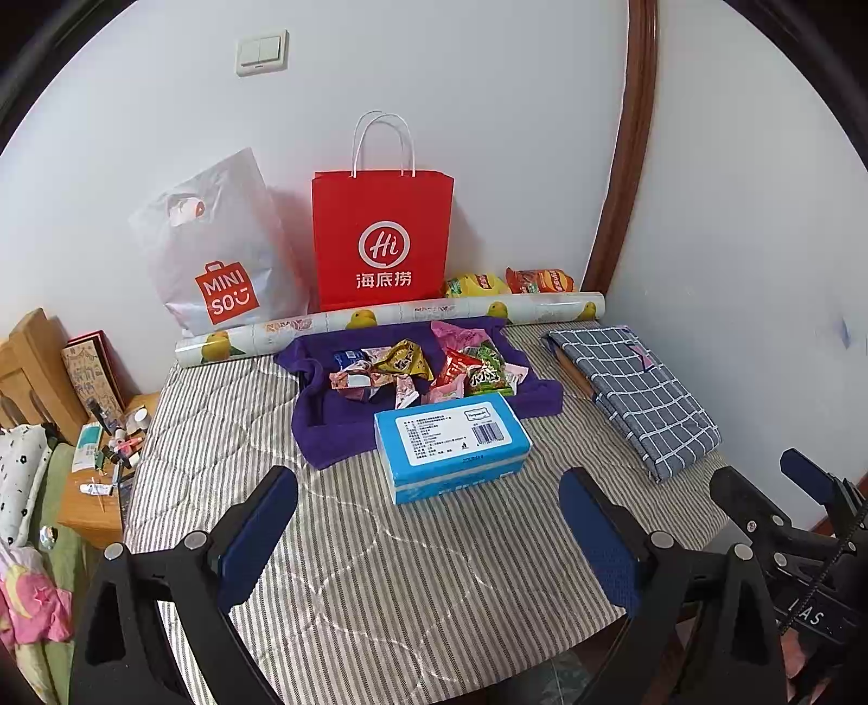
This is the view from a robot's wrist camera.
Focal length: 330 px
### Hey, how wide's the blue box? Answer in a sentence.
Side to side, the width of the blue box is about 3.9 inches.

### The snacks and the patterned roll: which is further from the camera? Answer in a sentence.
Measured from the camera, the farther of the snacks and the patterned roll is the patterned roll.

### Which has the larger depth value, the table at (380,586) or the white shopping bag at (217,255)? Answer in a sentence.
In this photo, of the table and the white shopping bag at (217,255), the more distant one is the white shopping bag.

### Which one is more in the foreground, the folded checked cloth at (635,391) or the blue box? Answer in a sentence.
Between the folded checked cloth at (635,391) and the blue box, the one more in the foreground is the blue box.

### Which one is more distant from the lens: the red paper bag at (383,239) or the purple cloth at (326,429)? Answer in a sentence.
Given the red paper bag at (383,239) and the purple cloth at (326,429), the farther one from the lens is the red paper bag.

